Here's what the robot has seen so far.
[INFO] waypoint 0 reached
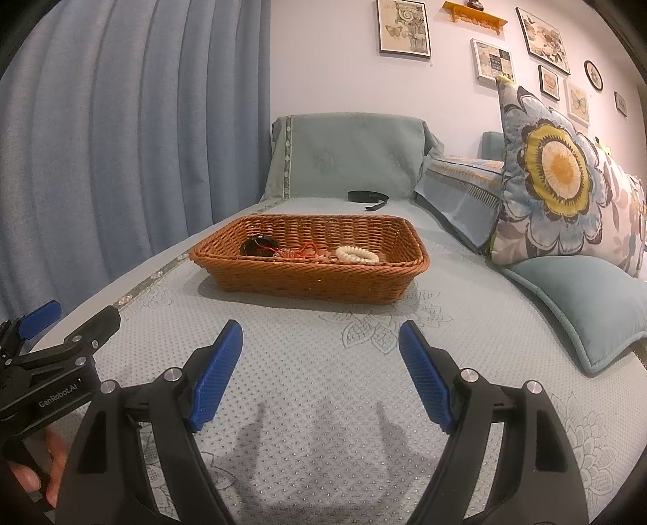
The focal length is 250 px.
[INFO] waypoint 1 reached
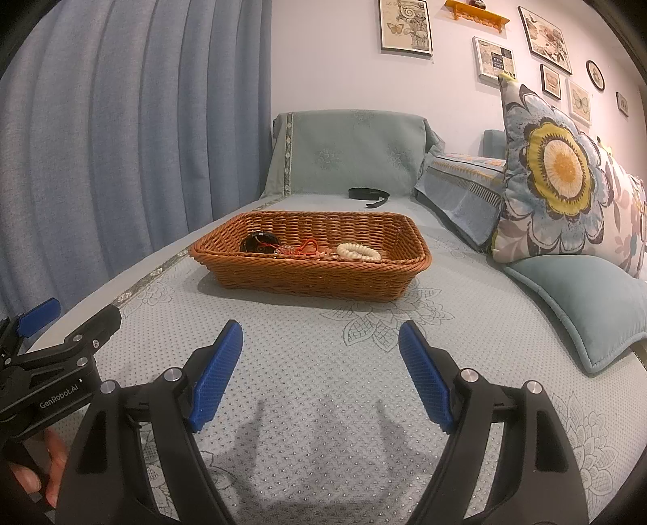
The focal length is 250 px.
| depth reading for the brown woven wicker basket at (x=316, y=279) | 26.9cm |
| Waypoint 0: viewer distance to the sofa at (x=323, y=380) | 18.6cm |
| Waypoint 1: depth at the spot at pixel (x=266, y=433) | 13.7cm |
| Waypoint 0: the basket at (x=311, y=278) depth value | 26.7cm |
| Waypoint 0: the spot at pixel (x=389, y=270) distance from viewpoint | 23.5cm |
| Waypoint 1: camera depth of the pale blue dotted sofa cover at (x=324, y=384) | 17.9cm |
